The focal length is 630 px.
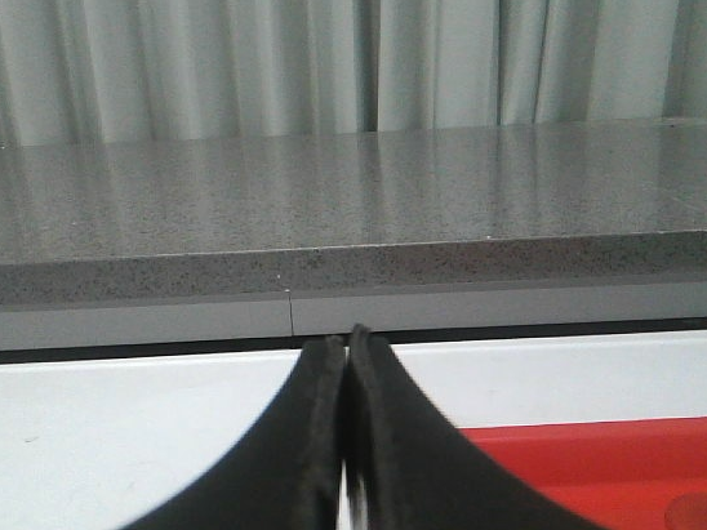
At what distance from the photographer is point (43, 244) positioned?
594 mm

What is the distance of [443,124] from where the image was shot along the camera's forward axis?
1.140m

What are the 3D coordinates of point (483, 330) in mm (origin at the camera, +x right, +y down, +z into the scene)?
(119, 60, 588)

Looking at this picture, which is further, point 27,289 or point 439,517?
point 27,289

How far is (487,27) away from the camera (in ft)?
3.499

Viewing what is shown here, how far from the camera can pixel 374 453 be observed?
82mm

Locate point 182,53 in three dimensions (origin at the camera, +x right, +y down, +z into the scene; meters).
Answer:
(-0.289, -0.358, 1.054)

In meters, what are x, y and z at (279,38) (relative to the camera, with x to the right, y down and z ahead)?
(-0.126, -0.385, 1.058)

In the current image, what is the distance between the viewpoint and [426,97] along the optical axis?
3.745ft

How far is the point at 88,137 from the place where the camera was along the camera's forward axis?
3.741 ft

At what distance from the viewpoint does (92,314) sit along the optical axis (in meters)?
0.571

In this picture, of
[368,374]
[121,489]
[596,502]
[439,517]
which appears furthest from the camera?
[121,489]

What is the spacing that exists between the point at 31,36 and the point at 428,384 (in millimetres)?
937

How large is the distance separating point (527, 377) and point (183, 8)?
2.736 feet

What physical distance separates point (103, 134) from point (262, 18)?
346 mm

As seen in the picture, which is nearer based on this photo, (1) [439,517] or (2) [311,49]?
(1) [439,517]

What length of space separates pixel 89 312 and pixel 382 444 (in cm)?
54.4

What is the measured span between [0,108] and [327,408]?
122.3 cm

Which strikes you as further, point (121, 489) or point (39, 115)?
point (39, 115)

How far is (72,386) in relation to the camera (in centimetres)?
54.0

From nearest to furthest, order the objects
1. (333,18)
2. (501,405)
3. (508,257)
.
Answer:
1. (501,405)
2. (508,257)
3. (333,18)

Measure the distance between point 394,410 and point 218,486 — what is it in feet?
0.095

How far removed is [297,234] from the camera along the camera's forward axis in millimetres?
586
